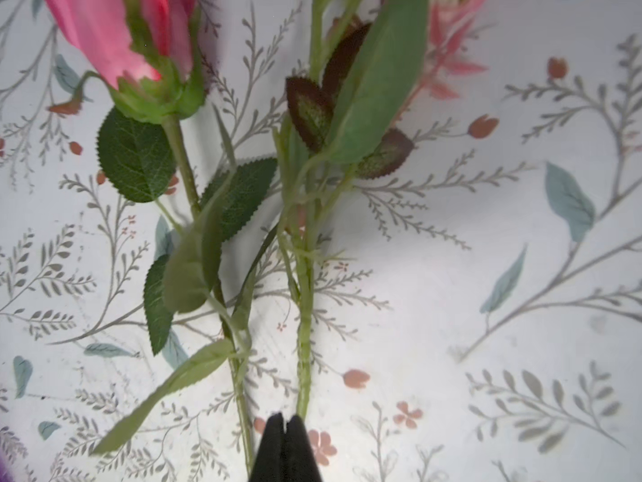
Which direction, left or right, aligns the end effector with the deep pink rose at pixel (90, 18)?
left
How far does the deep pink rose at pixel (90, 18) lie from the point of view of this shot?
4.3 in
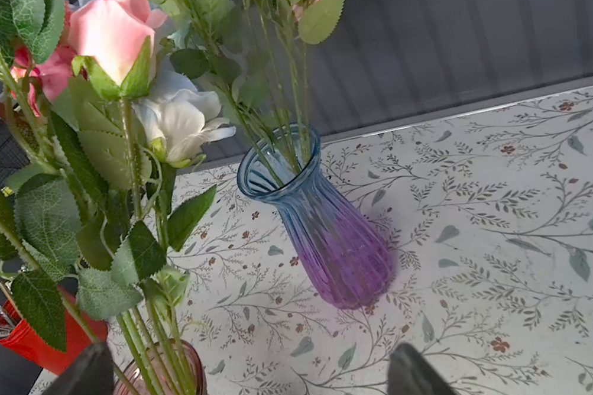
Which direction, left or right, aligns the end effector with the blue-to-purple vase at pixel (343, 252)?
right
How far does the blue-to-purple vase lie from the point of view of this shot?
17.6 in
